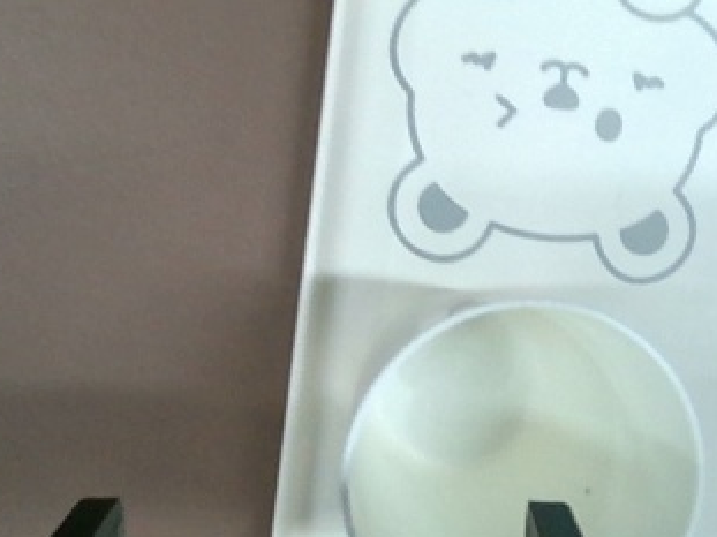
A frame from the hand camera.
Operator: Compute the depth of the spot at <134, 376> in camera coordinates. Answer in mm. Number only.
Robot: 260
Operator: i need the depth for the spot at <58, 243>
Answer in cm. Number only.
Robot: 25.4
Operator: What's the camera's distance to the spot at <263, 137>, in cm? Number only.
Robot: 25.5
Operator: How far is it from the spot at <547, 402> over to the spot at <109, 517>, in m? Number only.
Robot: 0.150
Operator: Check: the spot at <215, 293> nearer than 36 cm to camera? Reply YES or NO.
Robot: YES
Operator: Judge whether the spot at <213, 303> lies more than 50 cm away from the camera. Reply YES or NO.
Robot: NO
